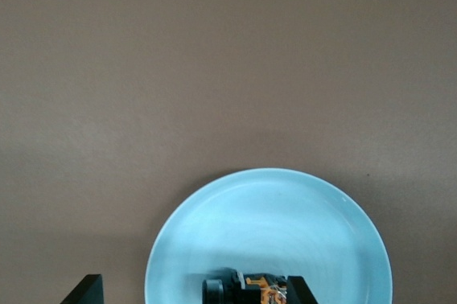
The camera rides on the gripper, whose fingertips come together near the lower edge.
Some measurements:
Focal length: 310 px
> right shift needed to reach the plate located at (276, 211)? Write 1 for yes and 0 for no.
1
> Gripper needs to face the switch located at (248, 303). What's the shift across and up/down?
Right: 0.035 meters; down: 0.035 meters
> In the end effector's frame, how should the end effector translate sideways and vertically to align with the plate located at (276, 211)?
Right: 0.059 meters; up: 0.027 meters
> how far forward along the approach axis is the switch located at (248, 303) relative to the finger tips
~0.056 meters
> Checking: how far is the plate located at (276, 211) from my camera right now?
~0.244 meters
